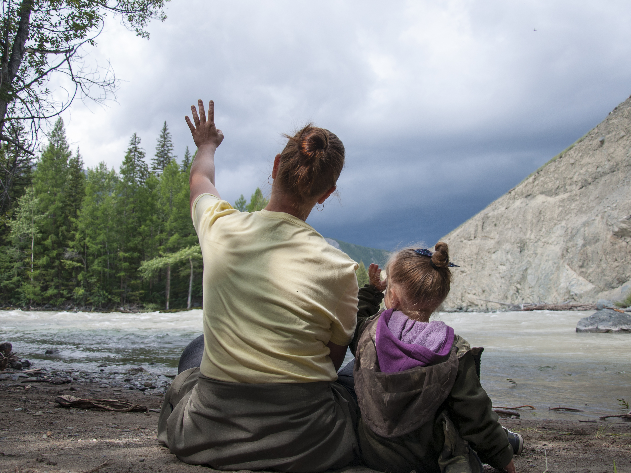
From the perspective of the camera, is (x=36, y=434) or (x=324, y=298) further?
(x=36, y=434)

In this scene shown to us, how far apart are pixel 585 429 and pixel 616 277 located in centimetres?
2604

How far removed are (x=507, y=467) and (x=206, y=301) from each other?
1.41 metres

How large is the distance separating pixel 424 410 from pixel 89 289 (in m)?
37.9

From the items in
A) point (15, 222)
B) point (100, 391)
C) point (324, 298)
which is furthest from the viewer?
point (15, 222)

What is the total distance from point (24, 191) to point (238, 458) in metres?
41.6

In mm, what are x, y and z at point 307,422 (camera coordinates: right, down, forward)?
(-28, 693, 1589)

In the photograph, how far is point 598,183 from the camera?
29.0 meters

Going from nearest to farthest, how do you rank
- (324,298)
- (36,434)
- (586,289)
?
(324,298)
(36,434)
(586,289)

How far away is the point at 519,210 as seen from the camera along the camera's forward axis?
109 feet

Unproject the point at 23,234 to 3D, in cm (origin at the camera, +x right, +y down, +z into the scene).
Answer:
(-2204, -13, 3308)

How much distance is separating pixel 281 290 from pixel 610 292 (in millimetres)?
27988

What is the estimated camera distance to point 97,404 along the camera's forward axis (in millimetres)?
3524

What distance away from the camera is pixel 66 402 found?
137 inches

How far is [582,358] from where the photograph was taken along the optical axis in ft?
23.9

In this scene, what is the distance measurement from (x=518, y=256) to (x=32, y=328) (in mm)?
29775

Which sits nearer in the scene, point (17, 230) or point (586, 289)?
point (586, 289)

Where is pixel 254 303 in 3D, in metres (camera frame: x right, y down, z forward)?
(-0.22, 0.24, 1.53)

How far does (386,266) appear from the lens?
2102mm

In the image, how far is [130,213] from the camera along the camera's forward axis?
3648cm

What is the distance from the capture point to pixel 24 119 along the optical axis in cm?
596

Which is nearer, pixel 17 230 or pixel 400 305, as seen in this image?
pixel 400 305

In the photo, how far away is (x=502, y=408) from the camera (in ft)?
12.8
